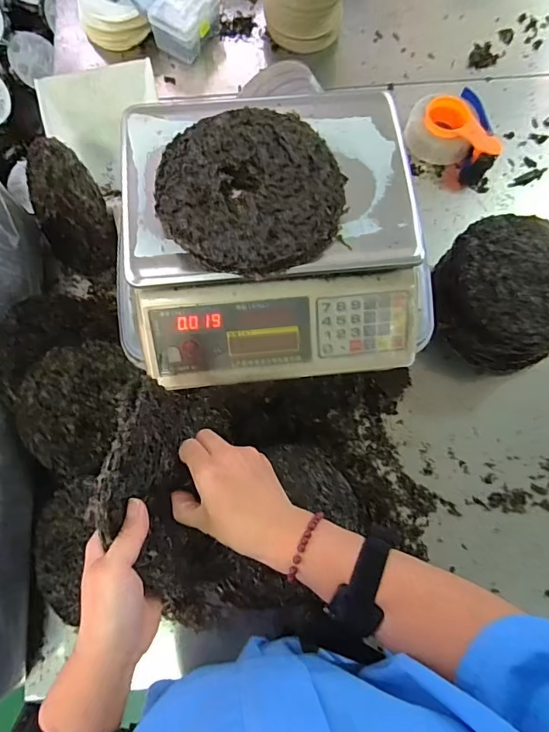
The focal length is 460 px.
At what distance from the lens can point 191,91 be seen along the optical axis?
3.014ft

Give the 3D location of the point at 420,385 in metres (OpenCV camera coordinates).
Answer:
(0.243, 0.033, 0.757)

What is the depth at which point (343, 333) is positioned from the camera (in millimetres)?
541

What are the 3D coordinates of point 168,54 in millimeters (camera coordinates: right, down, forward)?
(-207, -608, 891)

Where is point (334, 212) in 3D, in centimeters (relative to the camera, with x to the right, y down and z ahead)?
(6.3, -16.2, 48.1)

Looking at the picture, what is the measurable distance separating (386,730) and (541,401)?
654 mm

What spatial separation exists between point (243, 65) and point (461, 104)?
0.443 meters

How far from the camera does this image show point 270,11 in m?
0.859

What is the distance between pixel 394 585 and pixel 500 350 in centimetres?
49.0

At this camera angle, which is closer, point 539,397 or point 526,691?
point 526,691

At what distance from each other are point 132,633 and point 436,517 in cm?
51.5

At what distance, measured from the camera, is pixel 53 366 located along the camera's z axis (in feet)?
2.062

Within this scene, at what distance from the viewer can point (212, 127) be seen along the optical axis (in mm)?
501

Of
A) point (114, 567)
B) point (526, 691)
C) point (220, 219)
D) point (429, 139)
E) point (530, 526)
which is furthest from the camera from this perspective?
point (429, 139)

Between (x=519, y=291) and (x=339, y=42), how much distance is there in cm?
65.9

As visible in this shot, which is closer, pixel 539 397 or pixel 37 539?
pixel 37 539

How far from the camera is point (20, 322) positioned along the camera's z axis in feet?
2.127

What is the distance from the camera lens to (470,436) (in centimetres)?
73.5

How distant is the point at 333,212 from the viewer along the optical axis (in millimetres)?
481

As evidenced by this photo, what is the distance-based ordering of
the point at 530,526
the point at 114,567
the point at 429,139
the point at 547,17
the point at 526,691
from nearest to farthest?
the point at 526,691 < the point at 114,567 < the point at 530,526 < the point at 429,139 < the point at 547,17

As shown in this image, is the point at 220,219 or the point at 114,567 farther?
the point at 220,219

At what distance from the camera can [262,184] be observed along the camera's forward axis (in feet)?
1.617

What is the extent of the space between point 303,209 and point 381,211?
0.299 ft
